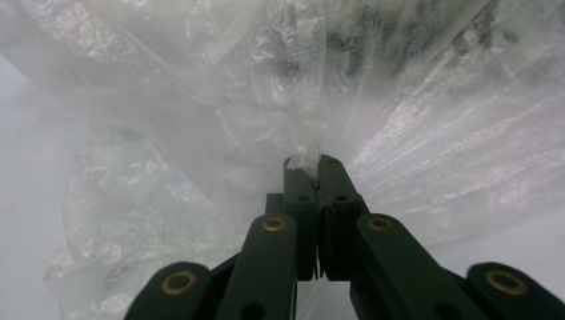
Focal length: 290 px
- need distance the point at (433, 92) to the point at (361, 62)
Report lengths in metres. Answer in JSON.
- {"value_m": 0.039}
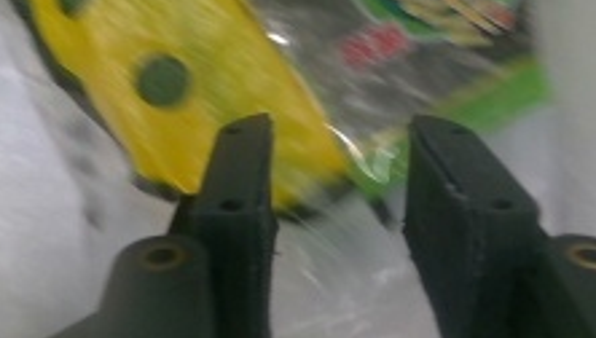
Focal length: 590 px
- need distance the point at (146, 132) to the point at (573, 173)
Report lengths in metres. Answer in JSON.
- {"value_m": 0.116}
